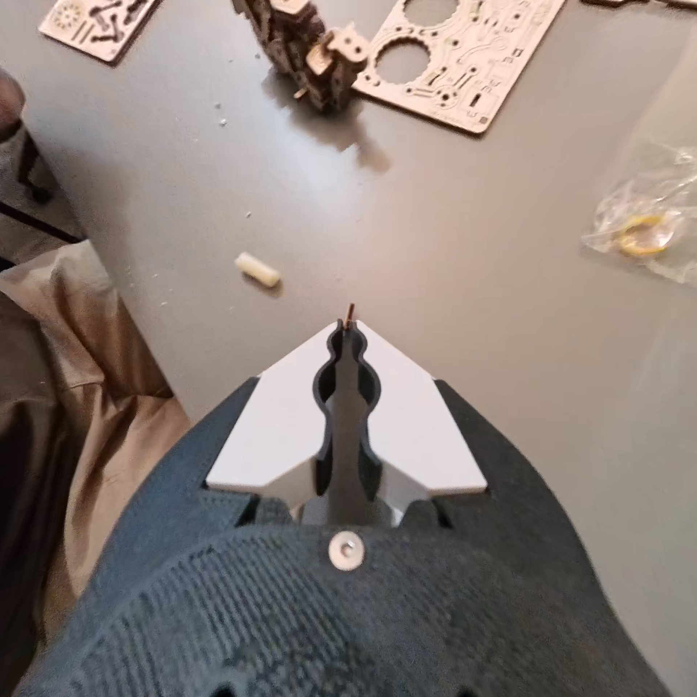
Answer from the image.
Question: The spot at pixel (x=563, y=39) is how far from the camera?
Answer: The spot at pixel (x=563, y=39) sits about 16.5 cm away.

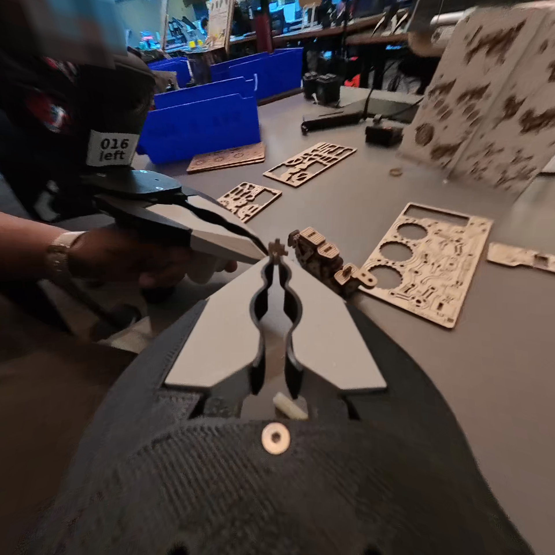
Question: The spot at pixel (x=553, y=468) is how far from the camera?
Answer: The spot at pixel (x=553, y=468) sits about 13.2 cm away.

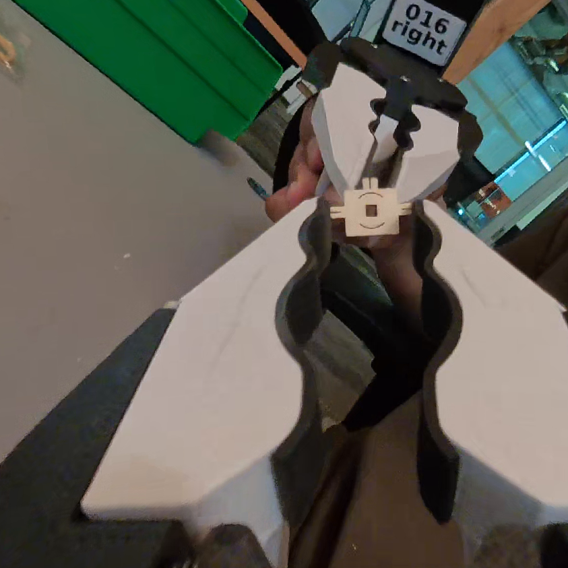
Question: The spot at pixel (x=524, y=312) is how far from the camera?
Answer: The spot at pixel (x=524, y=312) sits about 8.7 cm away.

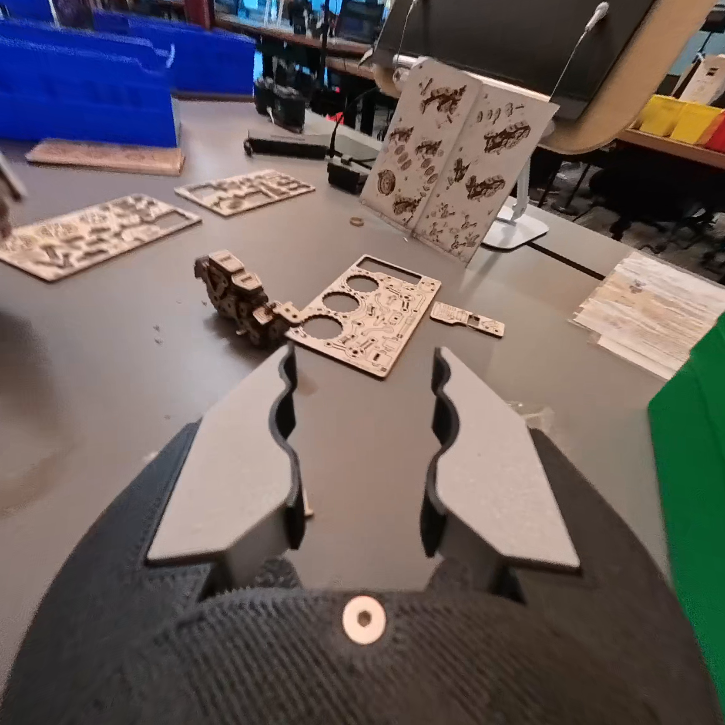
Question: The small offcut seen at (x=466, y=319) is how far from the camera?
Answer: The small offcut seen at (x=466, y=319) sits about 32.9 cm away.

